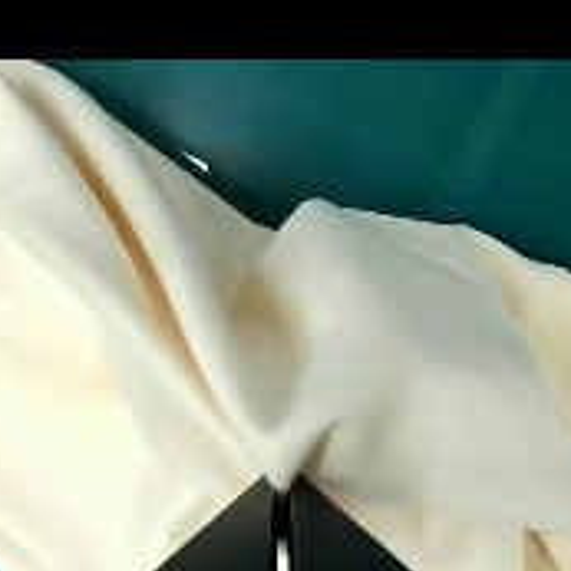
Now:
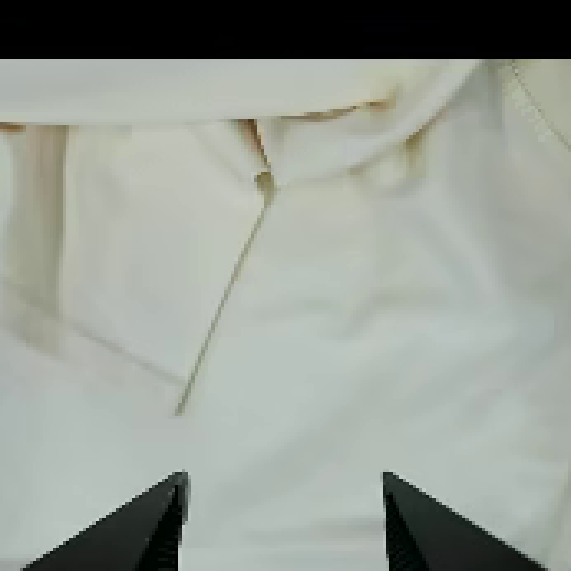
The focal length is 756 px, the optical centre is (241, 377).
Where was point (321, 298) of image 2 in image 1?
out of view
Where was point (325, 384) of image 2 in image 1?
out of view
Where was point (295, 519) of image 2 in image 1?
out of view
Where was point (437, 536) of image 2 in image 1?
on the gripper
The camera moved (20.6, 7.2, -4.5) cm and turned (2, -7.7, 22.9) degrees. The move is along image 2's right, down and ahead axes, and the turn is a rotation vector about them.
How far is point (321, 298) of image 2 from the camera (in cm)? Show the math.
In image 1: out of view, so can't triangulate
Depth ≈ 31.1 cm
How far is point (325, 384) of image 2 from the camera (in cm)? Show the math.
In image 1: out of view, so can't triangulate
Depth ≈ 31.6 cm
